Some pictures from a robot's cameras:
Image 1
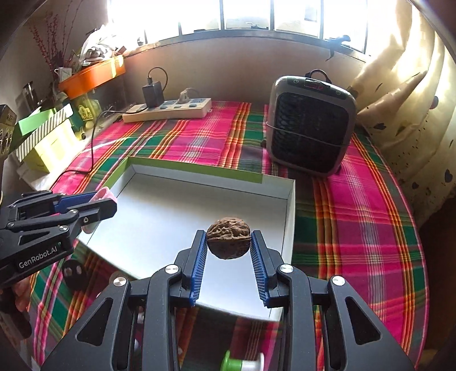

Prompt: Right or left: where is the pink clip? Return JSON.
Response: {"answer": "left"}

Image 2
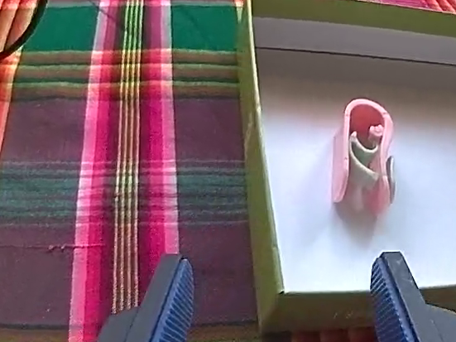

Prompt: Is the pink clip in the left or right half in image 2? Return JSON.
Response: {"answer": "right"}

